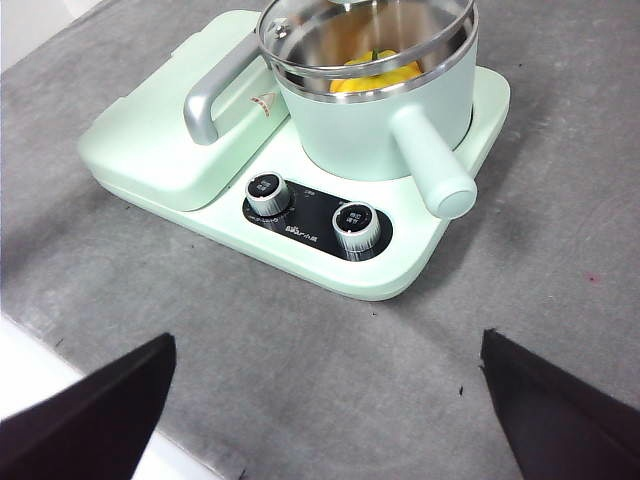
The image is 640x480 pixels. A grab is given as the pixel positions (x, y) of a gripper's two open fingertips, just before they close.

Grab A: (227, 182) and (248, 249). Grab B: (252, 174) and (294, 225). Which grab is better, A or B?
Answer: B

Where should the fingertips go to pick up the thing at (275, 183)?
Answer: [[260, 169], [286, 232]]

